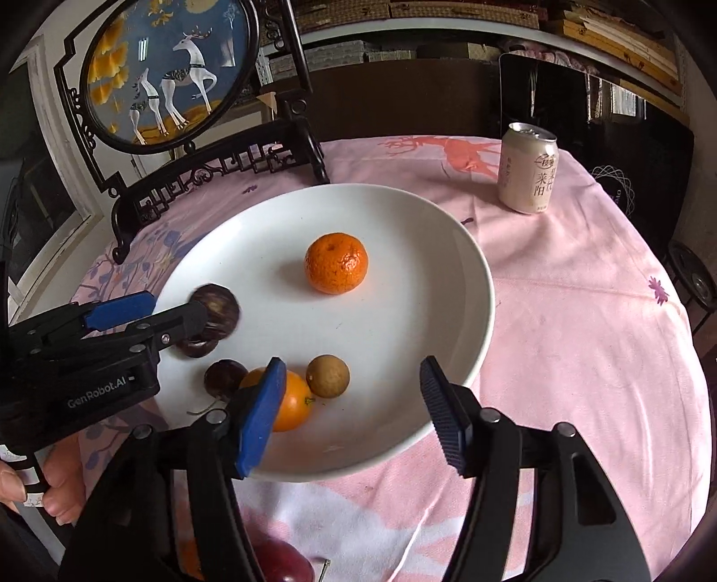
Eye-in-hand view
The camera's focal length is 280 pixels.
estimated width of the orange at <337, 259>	1.8 in
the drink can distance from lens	7.8 in
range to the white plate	7.4 in
